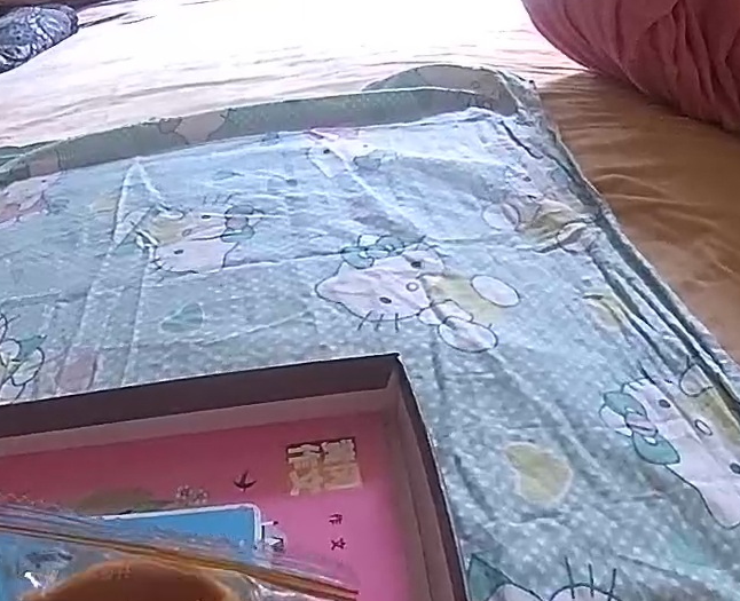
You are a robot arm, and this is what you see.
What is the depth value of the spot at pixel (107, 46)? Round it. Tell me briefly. Close to 110 cm.
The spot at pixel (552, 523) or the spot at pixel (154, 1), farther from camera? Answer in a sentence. That would be the spot at pixel (154, 1).
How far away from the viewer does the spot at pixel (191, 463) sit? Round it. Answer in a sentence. It's about 30 cm away.
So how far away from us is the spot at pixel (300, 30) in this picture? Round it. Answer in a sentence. The spot at pixel (300, 30) sits about 99 cm away.
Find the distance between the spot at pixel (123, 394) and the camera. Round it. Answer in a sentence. It's about 31 cm away.
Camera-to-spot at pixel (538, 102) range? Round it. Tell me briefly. 67 cm.
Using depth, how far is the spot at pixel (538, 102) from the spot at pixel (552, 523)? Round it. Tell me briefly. roughly 50 cm
